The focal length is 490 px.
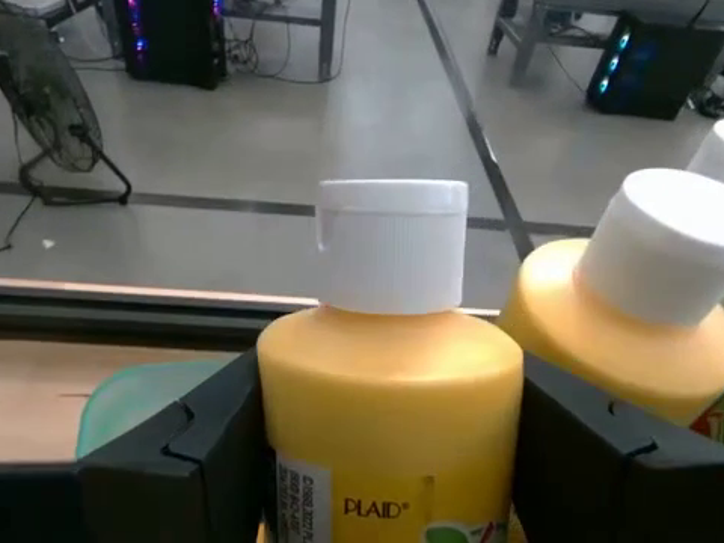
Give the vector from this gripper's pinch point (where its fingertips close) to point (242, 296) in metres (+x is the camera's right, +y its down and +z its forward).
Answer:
(-0.075, -0.004, 0.170)

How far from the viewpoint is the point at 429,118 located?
2520 millimetres

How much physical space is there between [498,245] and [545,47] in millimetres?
2291

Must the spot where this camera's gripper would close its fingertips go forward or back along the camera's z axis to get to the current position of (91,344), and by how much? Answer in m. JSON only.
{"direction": "forward", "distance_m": 0.137}

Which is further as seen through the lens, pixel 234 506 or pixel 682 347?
pixel 682 347

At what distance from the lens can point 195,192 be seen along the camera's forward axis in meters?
1.801

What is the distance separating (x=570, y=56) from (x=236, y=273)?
2.957 metres

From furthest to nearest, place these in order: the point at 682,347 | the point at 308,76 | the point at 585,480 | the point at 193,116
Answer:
the point at 308,76 > the point at 193,116 > the point at 682,347 > the point at 585,480

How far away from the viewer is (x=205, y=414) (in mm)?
69

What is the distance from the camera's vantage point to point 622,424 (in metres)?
0.068

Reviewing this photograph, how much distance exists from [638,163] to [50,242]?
8.413 ft

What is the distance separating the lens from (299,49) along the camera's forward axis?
2.943 m

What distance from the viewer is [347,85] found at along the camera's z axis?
2.707m

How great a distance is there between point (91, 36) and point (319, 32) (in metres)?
1.344

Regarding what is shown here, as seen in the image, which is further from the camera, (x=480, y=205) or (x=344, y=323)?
(x=480, y=205)

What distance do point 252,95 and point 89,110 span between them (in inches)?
43.42

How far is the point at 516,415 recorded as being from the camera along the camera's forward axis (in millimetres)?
82

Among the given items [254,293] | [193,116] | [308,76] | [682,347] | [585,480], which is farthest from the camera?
[308,76]

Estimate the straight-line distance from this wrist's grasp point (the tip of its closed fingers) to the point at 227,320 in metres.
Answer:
0.166

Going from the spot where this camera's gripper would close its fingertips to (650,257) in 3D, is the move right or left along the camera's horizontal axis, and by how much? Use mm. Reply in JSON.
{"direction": "right", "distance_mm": 49}

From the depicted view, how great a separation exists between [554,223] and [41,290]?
6.336 feet

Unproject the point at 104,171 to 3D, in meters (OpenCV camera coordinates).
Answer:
(-0.967, -0.377, 1.786)

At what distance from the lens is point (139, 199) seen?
172.0 cm

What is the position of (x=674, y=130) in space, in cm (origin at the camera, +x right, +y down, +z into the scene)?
(175.8, -79.4, 280.9)

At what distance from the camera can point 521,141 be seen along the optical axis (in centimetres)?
245.3

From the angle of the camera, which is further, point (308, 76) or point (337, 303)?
point (308, 76)

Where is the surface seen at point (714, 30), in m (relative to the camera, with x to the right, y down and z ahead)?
(1.798, -1.231, 2.559)
